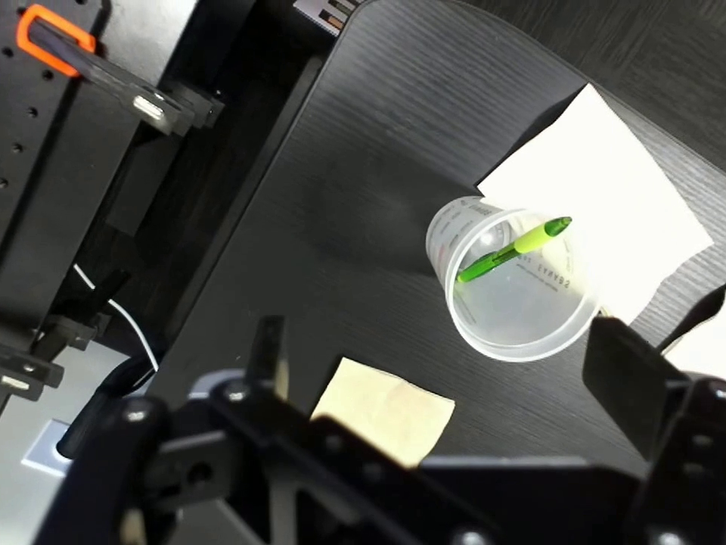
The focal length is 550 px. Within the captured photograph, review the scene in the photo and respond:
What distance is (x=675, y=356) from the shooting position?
1.557 ft

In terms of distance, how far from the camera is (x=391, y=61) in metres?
0.381

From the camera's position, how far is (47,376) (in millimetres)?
368

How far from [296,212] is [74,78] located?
16.6cm

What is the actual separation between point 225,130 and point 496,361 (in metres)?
0.932

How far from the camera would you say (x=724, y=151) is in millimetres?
1429

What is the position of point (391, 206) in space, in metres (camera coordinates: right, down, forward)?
(0.020, -0.049, 0.411)

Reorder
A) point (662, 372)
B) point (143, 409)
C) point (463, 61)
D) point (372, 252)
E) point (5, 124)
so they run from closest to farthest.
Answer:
point (143, 409) < point (662, 372) < point (5, 124) < point (463, 61) < point (372, 252)

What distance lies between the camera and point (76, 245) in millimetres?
377

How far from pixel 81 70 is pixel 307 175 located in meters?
0.156

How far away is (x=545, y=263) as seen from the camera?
0.381 m

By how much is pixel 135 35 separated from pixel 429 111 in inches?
7.88

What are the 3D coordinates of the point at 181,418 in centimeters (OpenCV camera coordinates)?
(-3.7, 3.0, 11.1)

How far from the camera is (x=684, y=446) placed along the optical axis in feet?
0.308

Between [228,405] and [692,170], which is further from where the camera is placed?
[692,170]

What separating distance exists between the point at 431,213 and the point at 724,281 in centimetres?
24.8

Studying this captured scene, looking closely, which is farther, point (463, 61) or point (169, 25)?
point (463, 61)

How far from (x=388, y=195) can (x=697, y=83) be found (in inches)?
50.67

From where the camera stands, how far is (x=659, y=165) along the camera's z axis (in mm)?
429

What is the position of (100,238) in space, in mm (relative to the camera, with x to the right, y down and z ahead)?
(-598, -77, 1232)

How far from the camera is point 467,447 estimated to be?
1.587 ft

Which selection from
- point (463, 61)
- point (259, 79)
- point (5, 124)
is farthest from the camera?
point (259, 79)

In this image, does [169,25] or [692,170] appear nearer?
[169,25]
